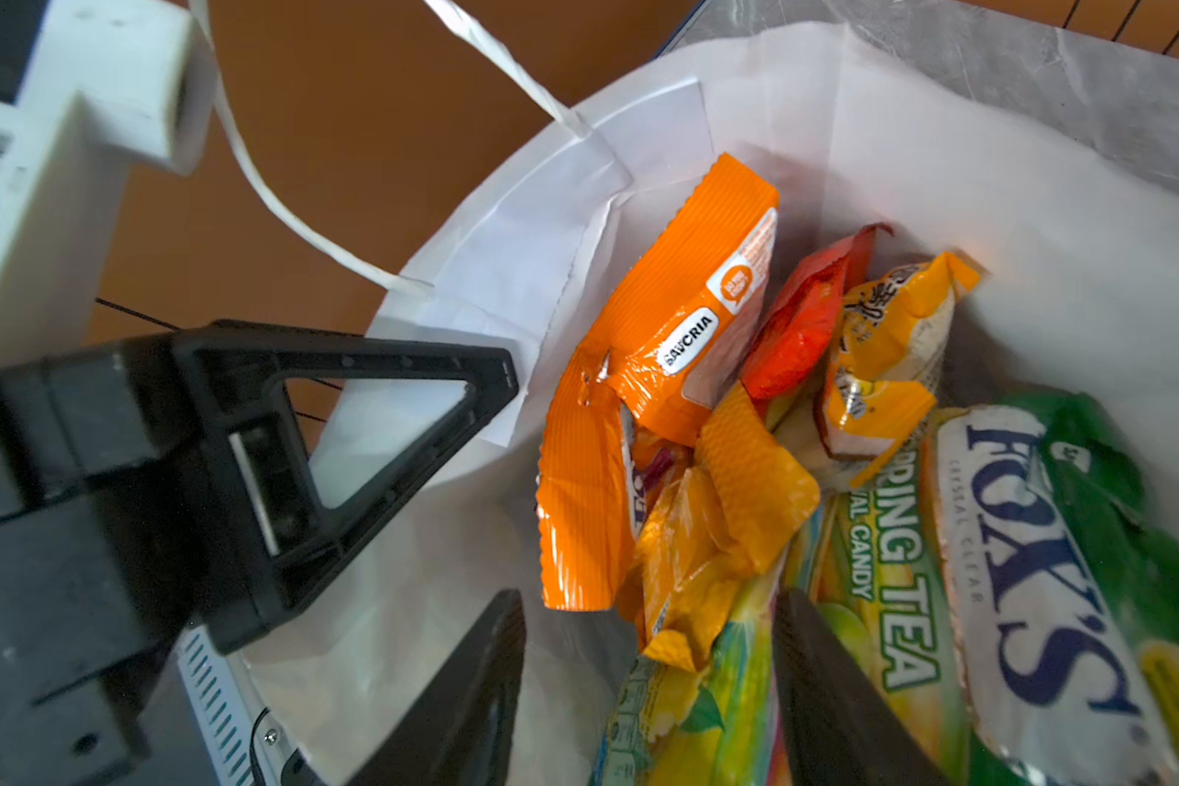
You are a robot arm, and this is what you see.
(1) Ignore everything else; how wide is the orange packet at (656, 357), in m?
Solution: Approximately 0.046 m.
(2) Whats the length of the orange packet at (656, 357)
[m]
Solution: Approximately 0.116 m.
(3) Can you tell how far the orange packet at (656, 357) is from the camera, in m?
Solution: Approximately 0.147 m.
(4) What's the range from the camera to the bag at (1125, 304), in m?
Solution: Approximately 0.111 m.
